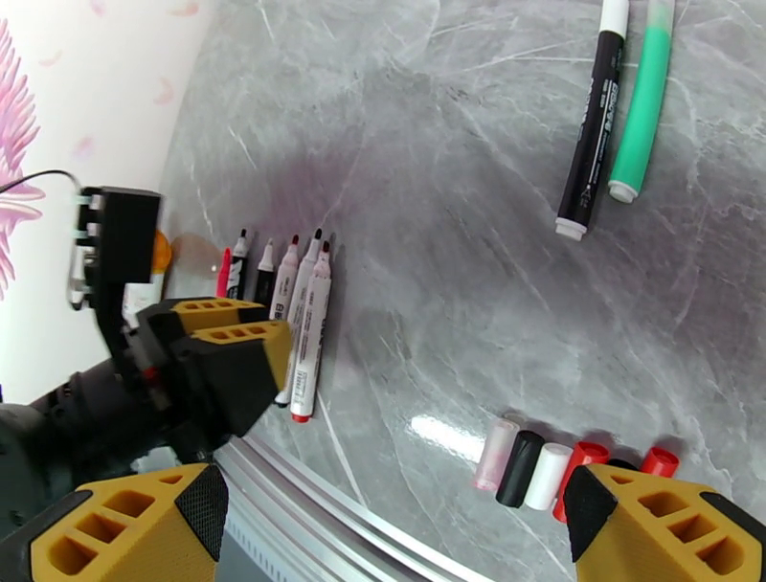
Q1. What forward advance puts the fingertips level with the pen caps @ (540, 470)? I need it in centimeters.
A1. 5 centimeters.

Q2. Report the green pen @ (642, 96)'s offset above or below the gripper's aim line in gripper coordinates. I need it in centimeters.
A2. 10 centimeters up.

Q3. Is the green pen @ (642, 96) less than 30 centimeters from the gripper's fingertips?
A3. Yep.

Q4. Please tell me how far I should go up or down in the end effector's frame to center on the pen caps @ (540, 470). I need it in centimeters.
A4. 7 centimeters down.

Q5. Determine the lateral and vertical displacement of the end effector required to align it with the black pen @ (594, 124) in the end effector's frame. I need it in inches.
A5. 4 inches right, 3 inches up.

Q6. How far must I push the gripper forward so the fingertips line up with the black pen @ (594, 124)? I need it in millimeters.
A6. 118 millimeters.

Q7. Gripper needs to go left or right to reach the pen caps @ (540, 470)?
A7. Right.

